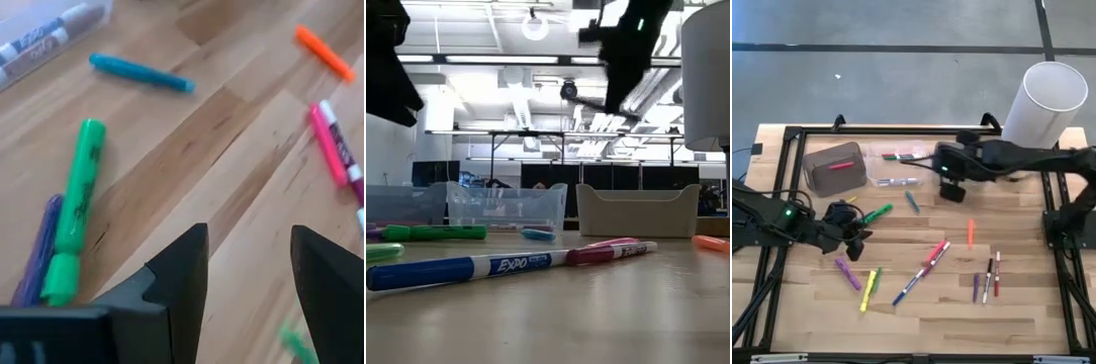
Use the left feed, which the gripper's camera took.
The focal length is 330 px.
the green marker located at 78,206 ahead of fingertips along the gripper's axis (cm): 9.4
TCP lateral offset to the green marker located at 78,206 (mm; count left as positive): 104
